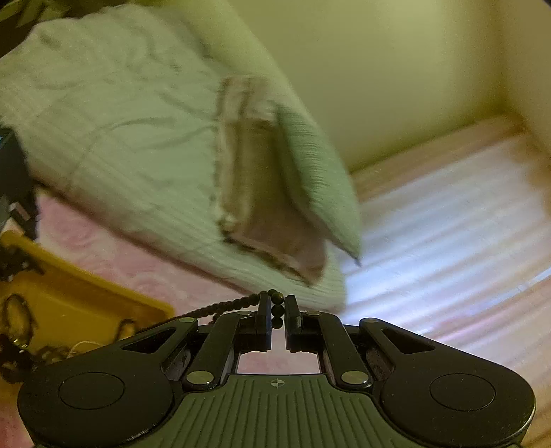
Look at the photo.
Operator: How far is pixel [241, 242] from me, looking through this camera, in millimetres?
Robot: 624
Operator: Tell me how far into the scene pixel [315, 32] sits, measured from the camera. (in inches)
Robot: 50.8
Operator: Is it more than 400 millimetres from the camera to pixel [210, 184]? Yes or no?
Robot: Yes
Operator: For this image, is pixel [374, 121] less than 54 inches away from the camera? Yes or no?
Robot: No
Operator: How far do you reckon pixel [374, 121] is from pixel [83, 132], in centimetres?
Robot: 197.4
